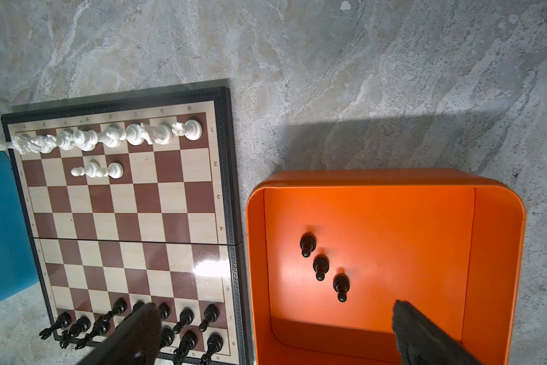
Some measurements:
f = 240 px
Is the gripper's left side, from the camera's view, the side facing the black pawn at x=61, y=322? Return JSON.
Answer:
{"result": "yes"}
After exchanging the two side halves of this picture, would the left half contain the part of the board at x=136, y=237? Return JSON.
Answer:
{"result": "no"}
Is there more horizontal room between the black pawn at x=61, y=322 and the right edge of the photo than between it and the left edge? Return JSON.
Answer:
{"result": "yes"}
